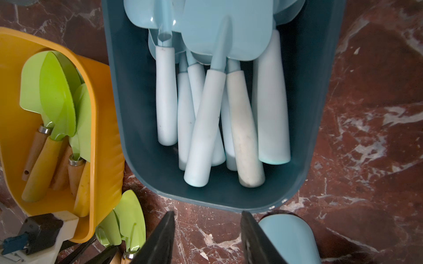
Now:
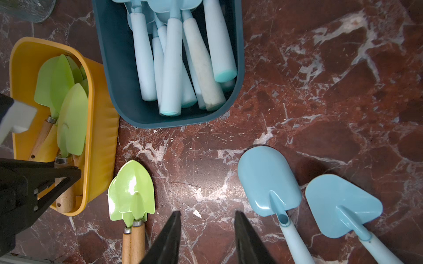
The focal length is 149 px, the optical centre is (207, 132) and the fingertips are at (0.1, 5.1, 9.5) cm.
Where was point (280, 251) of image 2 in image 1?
out of view
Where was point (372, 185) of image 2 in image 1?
out of view
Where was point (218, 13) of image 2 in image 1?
[279, 79]
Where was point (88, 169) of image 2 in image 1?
[94, 200]
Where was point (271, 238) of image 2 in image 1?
out of view
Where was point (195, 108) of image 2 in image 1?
[222, 167]
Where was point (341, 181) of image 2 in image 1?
out of view
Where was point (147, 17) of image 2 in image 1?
[177, 48]
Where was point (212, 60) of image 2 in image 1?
[259, 133]
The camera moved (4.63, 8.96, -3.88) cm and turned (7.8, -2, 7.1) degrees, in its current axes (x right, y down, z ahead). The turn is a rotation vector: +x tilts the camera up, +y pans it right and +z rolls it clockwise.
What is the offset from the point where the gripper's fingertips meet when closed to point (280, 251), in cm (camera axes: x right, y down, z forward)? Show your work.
Same point in image 1: out of view, so can't triangulate
Depth by eye ≈ 22.9 cm
Right of the camera ≈ 11.3 cm
Down from the camera ≈ 17.2 cm
From the fingertips = (right, down, depth) - fingertips = (11.3, 17.2, 22.9) - (0.1, 5.1, 9.5) = (11.2, 12.1, 13.4) cm
Between the fingers? no
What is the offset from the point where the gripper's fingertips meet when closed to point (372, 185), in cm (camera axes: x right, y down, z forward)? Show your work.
Same point in image 1: out of view, so can't triangulate
Depth by eye ≈ 18.5 cm
Right of the camera ≈ 20.7 cm
Down from the camera ≈ 6.2 cm
From the fingertips = (right, down, depth) - fingertips = (20.7, 6.2, 18.5) - (0.1, 5.1, 9.5) = (20.6, 1.1, 9.0) cm
Between the fingers? no
